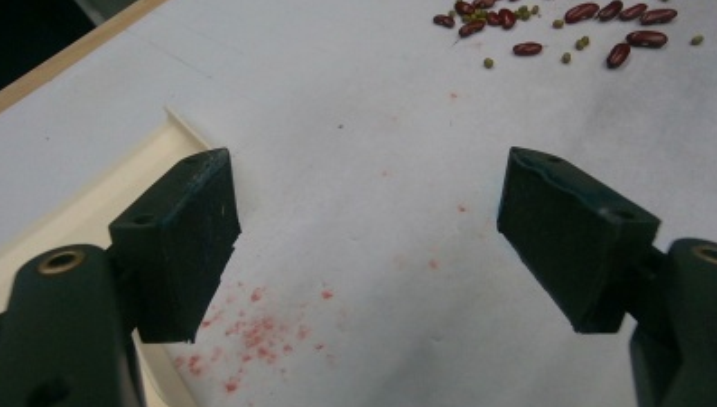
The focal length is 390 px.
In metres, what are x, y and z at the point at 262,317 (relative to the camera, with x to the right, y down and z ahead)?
(-0.040, 0.048, 0.164)

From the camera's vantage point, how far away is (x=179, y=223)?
7.8 cm

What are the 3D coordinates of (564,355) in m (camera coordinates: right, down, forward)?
(0.069, 0.051, 0.133)

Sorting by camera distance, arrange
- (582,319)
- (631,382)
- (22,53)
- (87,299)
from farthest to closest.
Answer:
1. (22,53)
2. (631,382)
3. (582,319)
4. (87,299)

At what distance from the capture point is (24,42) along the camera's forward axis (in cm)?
131.6

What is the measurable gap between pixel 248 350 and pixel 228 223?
0.250 feet

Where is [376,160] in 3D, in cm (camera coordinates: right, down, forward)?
(0.9, -2.2, 19.9)

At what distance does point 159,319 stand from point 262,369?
85 mm

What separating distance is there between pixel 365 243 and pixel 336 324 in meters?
0.037

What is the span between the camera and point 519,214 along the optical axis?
0.105m

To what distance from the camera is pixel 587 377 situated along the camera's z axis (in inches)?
5.06

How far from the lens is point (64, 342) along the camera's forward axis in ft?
0.176

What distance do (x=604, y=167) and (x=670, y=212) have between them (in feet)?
0.096

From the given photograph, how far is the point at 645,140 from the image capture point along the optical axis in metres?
0.172

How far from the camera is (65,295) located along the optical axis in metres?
0.062

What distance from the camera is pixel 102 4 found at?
1.350 metres

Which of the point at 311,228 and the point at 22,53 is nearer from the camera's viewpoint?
the point at 311,228

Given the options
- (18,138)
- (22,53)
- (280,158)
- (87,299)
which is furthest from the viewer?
(22,53)

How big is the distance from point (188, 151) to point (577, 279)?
21.4 centimetres

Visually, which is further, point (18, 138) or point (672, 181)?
point (18, 138)

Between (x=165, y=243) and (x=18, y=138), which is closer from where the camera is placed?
(x=165, y=243)

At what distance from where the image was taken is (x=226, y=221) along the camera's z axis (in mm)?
104

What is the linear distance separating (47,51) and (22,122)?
4.757 feet
